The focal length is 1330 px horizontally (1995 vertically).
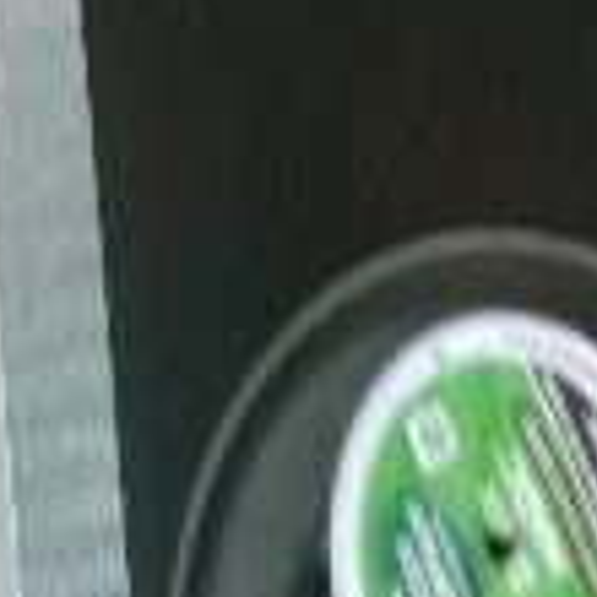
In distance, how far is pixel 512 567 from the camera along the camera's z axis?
0.630 feet

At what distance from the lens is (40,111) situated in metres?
0.497

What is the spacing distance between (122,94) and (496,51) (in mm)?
137

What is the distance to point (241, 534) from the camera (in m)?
0.221

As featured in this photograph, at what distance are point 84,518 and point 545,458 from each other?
317mm

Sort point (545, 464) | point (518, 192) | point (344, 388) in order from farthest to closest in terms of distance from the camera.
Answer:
point (518, 192), point (344, 388), point (545, 464)

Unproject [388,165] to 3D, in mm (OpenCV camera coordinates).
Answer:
(32, -32, 488)

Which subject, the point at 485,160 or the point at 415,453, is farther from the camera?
the point at 485,160

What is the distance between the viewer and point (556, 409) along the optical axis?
0.648 feet

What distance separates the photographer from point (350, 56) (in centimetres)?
49.1

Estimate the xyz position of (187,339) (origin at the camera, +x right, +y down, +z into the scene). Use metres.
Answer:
(-0.041, 0.010, 0.489)

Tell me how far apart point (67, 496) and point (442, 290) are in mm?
284

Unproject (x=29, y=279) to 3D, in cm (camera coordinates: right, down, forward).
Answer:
(-10.1, -0.5, 49.5)

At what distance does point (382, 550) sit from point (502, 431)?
0.069 feet

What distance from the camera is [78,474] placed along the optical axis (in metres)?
0.490

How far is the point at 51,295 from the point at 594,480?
32.9cm

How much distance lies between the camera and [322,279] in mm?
487

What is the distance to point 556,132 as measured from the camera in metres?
0.485

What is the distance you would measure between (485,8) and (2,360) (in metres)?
0.197

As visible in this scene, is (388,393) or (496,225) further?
(496,225)

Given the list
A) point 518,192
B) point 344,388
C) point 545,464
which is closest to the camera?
point 545,464

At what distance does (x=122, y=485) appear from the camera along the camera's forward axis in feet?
1.601

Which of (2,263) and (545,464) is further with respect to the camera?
(2,263)
